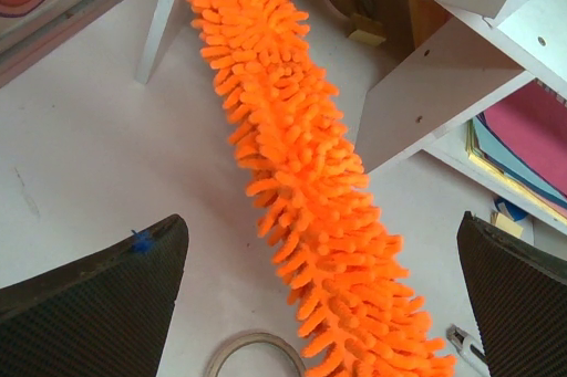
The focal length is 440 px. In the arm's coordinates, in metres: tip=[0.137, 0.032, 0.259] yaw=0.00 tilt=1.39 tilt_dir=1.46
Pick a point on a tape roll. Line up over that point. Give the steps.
Tape roll: pixel (256, 337)
Going straight down, the gripper lands at: (160, 323)
Gap right in the image ~ 0.079 m
Gap up in the image ~ -0.007 m
Image right, in the arm's axes = (cos(yaw), sin(yaw)) = (cos(0.00), sin(0.00)) = (1.000, 0.000)
Image up, in the arm's axes = (-sin(yaw), cos(yaw)) = (0.000, 1.000)
Move = gap right * image right + gap up * image up = 0.079 * (1.000, 0.000) + (-0.007) * (0.000, 1.000) = (0.079, -0.007) m
Target = tip + move = (0.137, 0.032) + (0.079, -0.007) = (0.216, 0.025) m
Distance to move = sqrt(0.079**2 + (-0.007)**2) = 0.079 m
Lined up before moving (within 0.02 m)? 0.079 >= 0.02, so no
